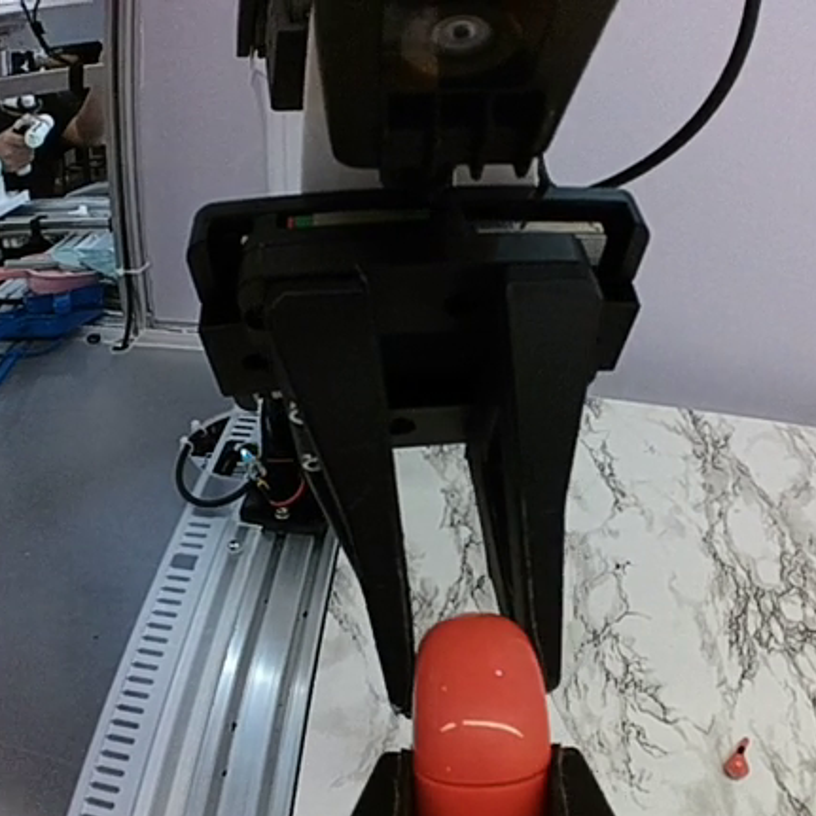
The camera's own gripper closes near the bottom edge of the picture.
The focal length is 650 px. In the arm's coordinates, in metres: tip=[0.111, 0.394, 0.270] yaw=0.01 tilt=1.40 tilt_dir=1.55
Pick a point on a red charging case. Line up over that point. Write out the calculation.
Red charging case: pixel (479, 686)
Going straight down, the gripper lands at: (481, 781)
Error right in the picture ≈ -0.003 m
Error up in the picture ≈ 0.006 m
Picture right, in the arm's axes = (cos(yaw), sin(yaw)) = (cos(0.01), sin(0.01)) = (1.000, 0.010)
Picture up, in the arm's axes = (-sin(yaw), cos(yaw)) = (-0.010, 1.000)
Move = error right * picture right + error up * picture up = -0.003 * (1.000, 0.010) + 0.006 * (-0.010, 1.000) = (-0.003, 0.006) m
New position = tip + move = (0.111, 0.394) + (-0.003, 0.006) = (0.108, 0.400) m
Length of the move = sqrt((-0.003)^2 + 0.006^2) = 0.007 m
Lined up already (within 0.02 m)? 0.007 < 0.02, so yes
